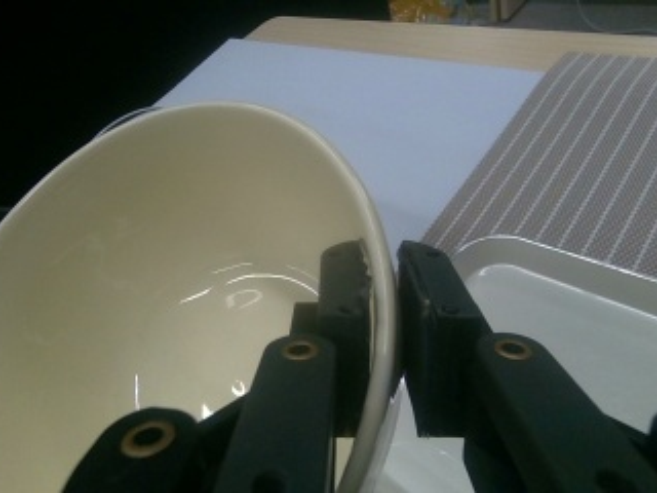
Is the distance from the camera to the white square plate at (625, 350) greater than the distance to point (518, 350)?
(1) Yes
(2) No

1

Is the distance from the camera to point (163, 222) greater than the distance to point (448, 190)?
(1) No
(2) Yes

1

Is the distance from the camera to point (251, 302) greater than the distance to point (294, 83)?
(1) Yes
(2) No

2

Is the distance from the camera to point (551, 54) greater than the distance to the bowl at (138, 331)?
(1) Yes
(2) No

1

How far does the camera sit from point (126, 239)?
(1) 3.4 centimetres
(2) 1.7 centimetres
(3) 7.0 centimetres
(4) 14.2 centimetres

4

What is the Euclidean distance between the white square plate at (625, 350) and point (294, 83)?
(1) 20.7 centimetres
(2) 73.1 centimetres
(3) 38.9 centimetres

3

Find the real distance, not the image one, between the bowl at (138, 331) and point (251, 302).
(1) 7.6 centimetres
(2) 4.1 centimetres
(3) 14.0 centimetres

2

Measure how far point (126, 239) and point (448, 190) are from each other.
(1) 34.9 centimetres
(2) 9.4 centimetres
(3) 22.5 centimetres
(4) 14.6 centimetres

3

